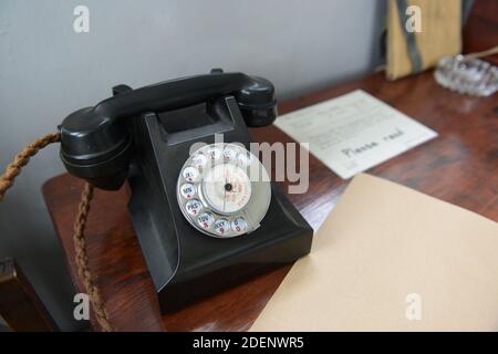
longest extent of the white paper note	22.4 centimetres
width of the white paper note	12.2 centimetres
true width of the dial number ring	8.8 centimetres
